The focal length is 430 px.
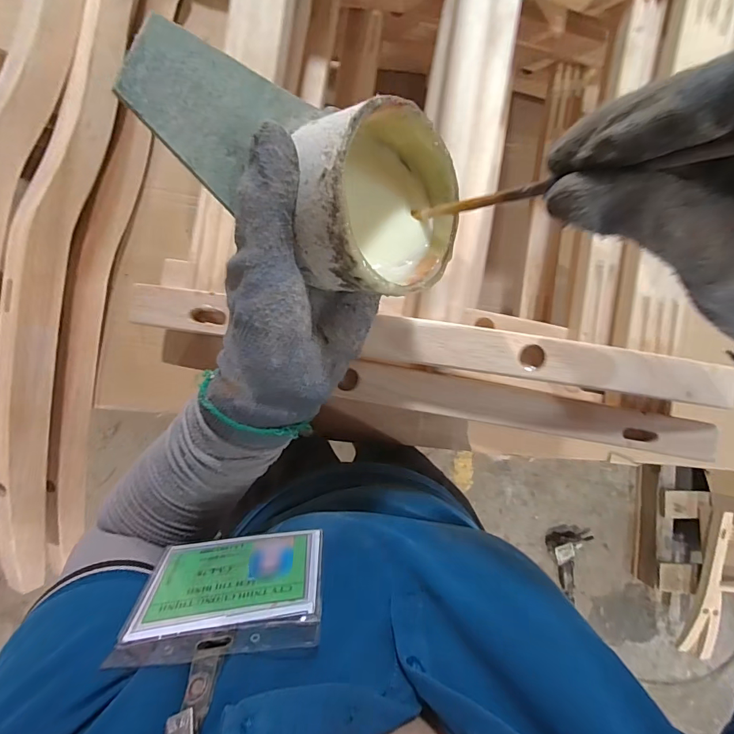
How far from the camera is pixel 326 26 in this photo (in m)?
0.469

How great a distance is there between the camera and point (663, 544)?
1.300 m

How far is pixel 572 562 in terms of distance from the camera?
1356 millimetres

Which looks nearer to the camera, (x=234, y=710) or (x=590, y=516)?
(x=234, y=710)

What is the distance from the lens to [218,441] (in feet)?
0.764

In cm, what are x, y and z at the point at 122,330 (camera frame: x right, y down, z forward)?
(-37.7, -5.6, 65.7)

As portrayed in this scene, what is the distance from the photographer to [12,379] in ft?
1.625

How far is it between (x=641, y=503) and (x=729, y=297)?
153.6 centimetres

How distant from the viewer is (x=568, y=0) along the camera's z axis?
0.453 m

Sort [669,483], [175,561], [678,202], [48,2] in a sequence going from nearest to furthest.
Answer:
[678,202] < [175,561] < [48,2] < [669,483]

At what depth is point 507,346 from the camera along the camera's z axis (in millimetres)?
291

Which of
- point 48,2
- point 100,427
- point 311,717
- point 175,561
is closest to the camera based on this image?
point 311,717

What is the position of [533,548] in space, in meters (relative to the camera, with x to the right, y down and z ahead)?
(0.537, 0.585, 1.378)

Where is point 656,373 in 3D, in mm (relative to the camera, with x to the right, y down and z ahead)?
(203, 4, 300)

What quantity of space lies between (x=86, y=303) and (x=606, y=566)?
63.50 inches

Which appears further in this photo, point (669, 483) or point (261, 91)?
point (669, 483)

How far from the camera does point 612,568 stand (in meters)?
1.407

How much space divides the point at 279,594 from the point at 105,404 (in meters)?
0.562

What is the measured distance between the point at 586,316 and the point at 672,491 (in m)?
1.277

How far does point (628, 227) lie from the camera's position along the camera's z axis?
0.455ft

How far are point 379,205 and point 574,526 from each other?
1.490 metres

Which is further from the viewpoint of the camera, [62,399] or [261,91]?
[62,399]

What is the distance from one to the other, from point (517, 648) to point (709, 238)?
203mm
